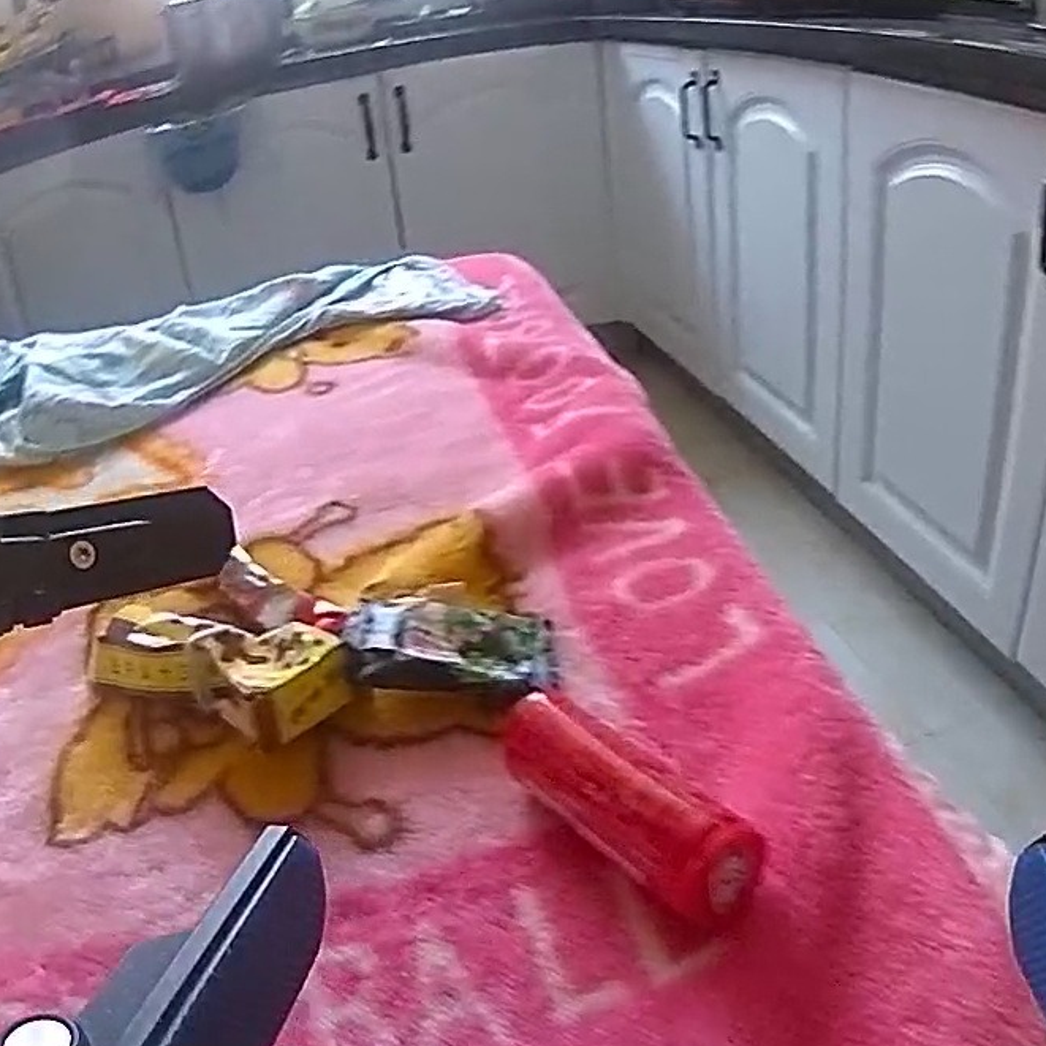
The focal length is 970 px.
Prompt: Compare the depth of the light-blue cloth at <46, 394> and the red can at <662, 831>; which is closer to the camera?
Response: the red can

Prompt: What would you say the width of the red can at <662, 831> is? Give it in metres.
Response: 0.032 metres

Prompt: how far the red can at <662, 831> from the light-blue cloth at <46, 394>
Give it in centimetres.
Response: 56.1 centimetres

